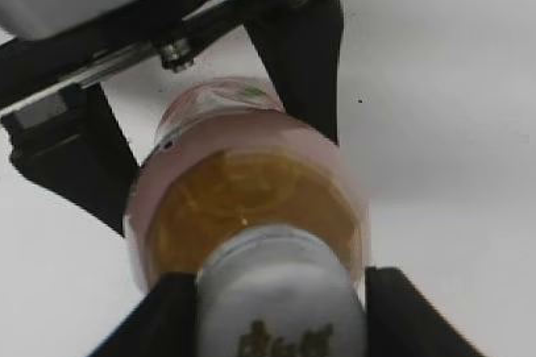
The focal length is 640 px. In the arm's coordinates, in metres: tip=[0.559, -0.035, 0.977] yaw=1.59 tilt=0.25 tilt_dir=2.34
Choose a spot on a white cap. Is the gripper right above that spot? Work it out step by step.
White cap: pixel (283, 340)
Where the gripper would land: (284, 319)
Offset right in the image ≈ -0.004 m
Offset up in the image ≈ 0.006 m (as if seen from straight overhead; perspective puts the point's pixel below the landing spot)
Image right, in the arm's axes = (cos(yaw), sin(yaw)) = (cos(1.59), sin(1.59)) = (-0.019, 1.000)
Image up, in the arm's axes = (-sin(yaw), cos(yaw)) = (-1.000, -0.019)
Move = offset right × image right + offset up × image up = -0.004 × (-0.019, 1.000) + 0.006 × (-1.000, -0.019) = (-0.006, -0.004) m
New position = tip + move = (0.559, -0.035) + (-0.006, -0.004) = (0.553, -0.039) m
Distance to move = √((-0.006)² + (-0.004)²) = 0.007 m
Lined up (within 0.02 m)? 0.007 < 0.02, so yes
